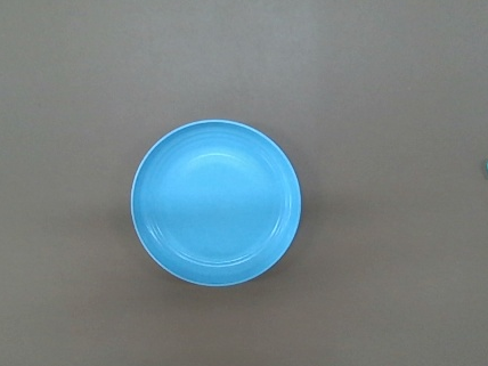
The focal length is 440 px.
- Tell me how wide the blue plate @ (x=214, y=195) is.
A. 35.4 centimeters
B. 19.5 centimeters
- B
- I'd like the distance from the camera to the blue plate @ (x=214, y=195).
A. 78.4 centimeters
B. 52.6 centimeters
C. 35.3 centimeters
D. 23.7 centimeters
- B
